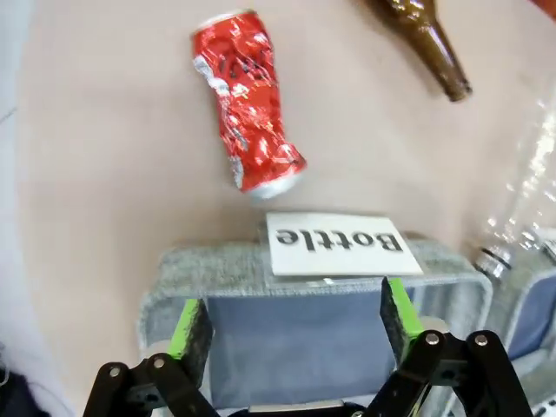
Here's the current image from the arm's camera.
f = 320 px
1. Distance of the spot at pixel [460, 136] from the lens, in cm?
The spot at pixel [460, 136] sits about 27.4 centimetres away.
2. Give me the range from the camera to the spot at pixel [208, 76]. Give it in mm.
Close to 194 millimetres.
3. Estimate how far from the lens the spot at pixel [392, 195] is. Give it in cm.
It's about 27.5 centimetres away.
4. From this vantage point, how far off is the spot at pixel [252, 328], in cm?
I'd say 28.0 centimetres.
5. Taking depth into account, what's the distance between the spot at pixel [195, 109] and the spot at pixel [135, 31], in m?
Somewhere around 0.085 metres.
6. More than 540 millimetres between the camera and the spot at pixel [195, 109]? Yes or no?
no
